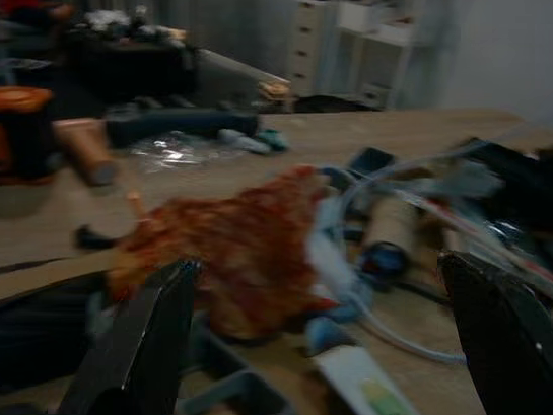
Operator: distance from camera to the crumpled red wrapper at <235, 254>? A rough figure will do.
Robot: The distance from the camera to the crumpled red wrapper at <235, 254> comes out to 273 millimetres.
Operator: Which of the surface at <530, 274> or the surface at <539, 318> is the shorter distance from the camera?
Robot: Comparing how far the surface at <530, 274> and the surface at <539, 318> are from the camera, the nearer is the surface at <539, 318>.
Operator: Estimate how far the crumpled red wrapper at <235, 254> lies from the surface at <37, 320> in the physical scene. A rough figure will do.
Robot: As the crow flies, the surface at <37, 320> to the crumpled red wrapper at <235, 254> is 120 millimetres.
Operator: depth from camera for the surface at <28, 192>
A rough figure will do.
Robot: The surface at <28, 192> is at a depth of 414 millimetres.
